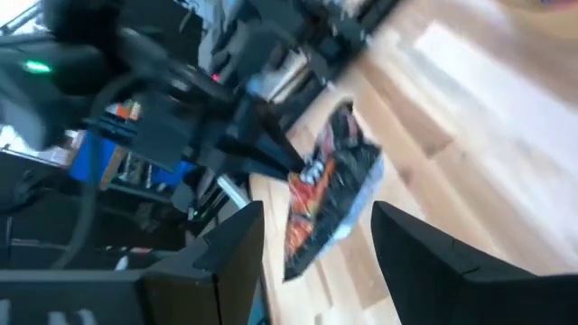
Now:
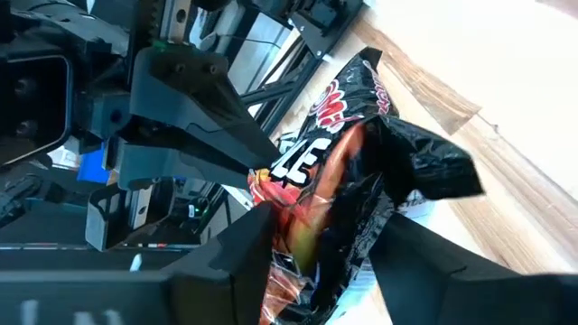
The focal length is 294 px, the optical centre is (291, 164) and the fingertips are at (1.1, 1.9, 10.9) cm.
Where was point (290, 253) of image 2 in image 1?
[308, 212]
